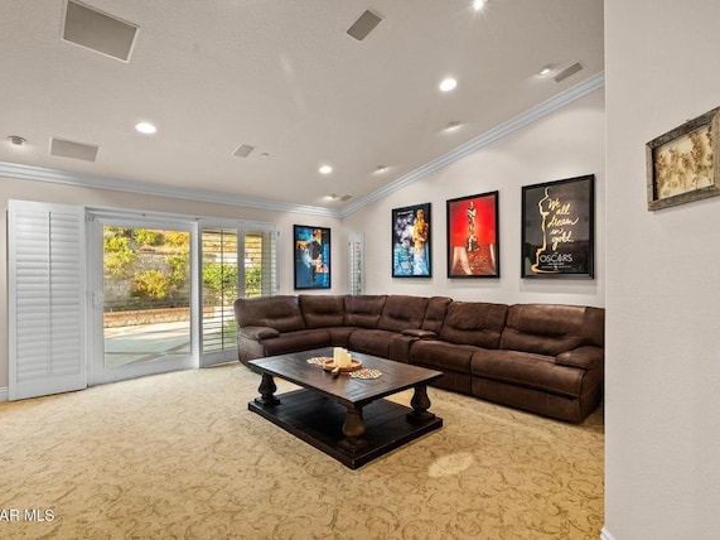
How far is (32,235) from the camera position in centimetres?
392

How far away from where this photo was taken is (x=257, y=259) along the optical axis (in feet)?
19.0

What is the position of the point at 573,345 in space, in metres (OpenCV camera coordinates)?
(2.16, 0.76, 3.61)

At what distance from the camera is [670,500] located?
51.2 inches

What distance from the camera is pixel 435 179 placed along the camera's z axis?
5318 millimetres

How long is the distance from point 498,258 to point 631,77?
3.21m

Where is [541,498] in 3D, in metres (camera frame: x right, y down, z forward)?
(1.07, 1.34, 2.10)

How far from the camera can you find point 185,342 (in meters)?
5.13

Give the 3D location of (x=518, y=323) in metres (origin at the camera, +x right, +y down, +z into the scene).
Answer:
(1.81, 0.61, 4.07)

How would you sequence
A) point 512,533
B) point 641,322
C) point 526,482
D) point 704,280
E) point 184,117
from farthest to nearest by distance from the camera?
point 184,117, point 526,482, point 512,533, point 641,322, point 704,280

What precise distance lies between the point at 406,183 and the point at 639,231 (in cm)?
444

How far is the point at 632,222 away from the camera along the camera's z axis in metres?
1.49

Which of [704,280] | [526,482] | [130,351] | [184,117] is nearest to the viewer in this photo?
[704,280]

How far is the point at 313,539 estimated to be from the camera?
182 cm

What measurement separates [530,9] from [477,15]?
379mm

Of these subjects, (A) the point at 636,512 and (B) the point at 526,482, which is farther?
(B) the point at 526,482

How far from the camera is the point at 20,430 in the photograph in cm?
314

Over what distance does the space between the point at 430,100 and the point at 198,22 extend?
2134 mm

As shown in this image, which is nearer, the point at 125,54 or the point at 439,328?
the point at 125,54

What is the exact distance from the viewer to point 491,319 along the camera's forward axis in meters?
4.32

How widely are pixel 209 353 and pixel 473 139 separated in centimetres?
471

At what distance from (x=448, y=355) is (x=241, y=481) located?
246cm

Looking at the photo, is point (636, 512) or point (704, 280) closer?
point (704, 280)
